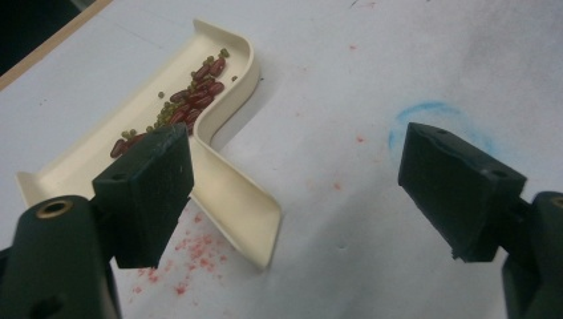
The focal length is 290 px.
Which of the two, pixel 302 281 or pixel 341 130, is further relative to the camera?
pixel 341 130

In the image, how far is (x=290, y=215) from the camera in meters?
0.145

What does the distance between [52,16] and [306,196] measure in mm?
1746

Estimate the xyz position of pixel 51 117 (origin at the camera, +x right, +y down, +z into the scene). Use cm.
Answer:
(-20.8, -3.8, 25.7)

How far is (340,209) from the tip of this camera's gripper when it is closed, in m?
0.049

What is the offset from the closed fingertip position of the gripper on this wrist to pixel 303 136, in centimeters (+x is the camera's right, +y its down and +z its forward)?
(0.8, -0.9, 5.9)

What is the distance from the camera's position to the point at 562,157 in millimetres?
123

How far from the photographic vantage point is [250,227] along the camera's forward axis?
0.148m

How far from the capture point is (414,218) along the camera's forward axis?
0.128m

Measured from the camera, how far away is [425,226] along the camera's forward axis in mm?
125

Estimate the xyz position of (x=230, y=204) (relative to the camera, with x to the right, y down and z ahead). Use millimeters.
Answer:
(-28, 24, 158)

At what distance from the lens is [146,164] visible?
7.7 centimetres

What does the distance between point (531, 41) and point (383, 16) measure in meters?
0.085

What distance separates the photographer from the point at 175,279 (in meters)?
0.145

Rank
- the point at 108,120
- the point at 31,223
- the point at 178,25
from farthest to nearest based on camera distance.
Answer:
1. the point at 178,25
2. the point at 108,120
3. the point at 31,223

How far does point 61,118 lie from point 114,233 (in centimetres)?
23.9

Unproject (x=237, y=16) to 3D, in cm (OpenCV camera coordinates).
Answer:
(-3.9, -12.4, 24.8)

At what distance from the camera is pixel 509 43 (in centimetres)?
15.7

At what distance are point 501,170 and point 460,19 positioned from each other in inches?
5.88

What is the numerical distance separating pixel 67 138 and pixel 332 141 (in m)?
0.218

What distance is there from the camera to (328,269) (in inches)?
5.02

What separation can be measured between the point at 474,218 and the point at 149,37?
299 millimetres

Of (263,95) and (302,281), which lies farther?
(263,95)

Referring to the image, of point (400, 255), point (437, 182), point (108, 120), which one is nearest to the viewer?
point (437, 182)

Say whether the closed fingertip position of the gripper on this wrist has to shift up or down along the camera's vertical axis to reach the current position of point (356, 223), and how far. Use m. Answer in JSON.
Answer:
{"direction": "down", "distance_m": 0.034}

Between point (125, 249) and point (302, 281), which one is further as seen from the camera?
point (302, 281)

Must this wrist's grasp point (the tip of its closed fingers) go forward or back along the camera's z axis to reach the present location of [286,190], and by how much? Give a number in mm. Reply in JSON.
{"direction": "forward", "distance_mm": 45}
